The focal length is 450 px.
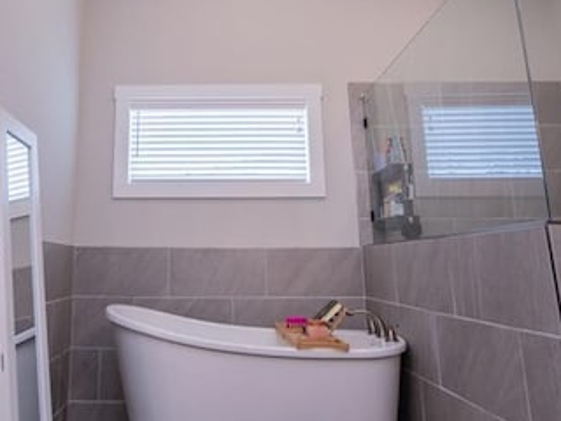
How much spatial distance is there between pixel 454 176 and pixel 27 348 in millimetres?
1894

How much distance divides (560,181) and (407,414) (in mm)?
1210

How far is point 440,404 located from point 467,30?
1.58 meters

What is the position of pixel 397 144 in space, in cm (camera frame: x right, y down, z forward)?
(59, -37, 255)

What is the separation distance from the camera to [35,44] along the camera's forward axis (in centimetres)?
186

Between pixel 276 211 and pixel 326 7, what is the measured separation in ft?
4.49

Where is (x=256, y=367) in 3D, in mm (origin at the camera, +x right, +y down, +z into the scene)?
(-115, 598, 1871)

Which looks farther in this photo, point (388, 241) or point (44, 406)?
point (388, 241)

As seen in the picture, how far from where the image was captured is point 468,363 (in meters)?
1.81

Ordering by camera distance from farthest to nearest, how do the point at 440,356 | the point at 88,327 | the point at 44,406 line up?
the point at 88,327 > the point at 440,356 > the point at 44,406

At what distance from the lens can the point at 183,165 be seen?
2658mm

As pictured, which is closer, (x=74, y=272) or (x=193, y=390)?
(x=193, y=390)

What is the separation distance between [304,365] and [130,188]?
4.51 ft

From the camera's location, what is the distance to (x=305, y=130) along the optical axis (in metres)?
2.79

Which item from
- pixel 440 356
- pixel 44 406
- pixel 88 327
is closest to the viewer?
pixel 44 406

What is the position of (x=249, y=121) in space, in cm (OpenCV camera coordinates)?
(-20, -55, 275)

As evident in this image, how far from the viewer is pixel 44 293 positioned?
6.16ft

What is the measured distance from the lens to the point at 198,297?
259 cm

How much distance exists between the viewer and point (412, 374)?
2223mm

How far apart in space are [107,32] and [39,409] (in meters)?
2.15

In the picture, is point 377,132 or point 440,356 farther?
point 377,132

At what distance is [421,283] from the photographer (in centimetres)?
214

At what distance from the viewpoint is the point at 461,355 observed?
1852 mm
